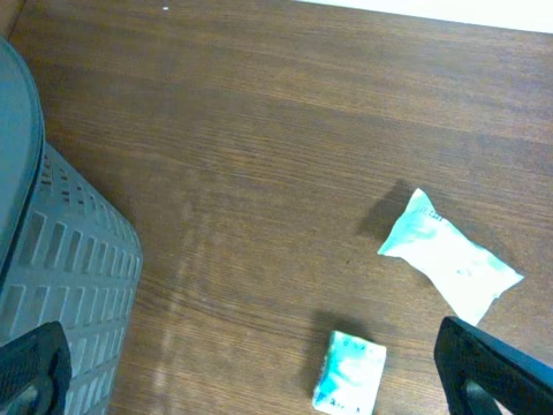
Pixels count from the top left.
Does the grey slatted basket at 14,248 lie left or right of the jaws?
Left, that's it.
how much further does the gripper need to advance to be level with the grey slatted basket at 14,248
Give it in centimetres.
The grey slatted basket at 14,248 is 5.9 cm ahead.
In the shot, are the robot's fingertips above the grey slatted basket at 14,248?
No.
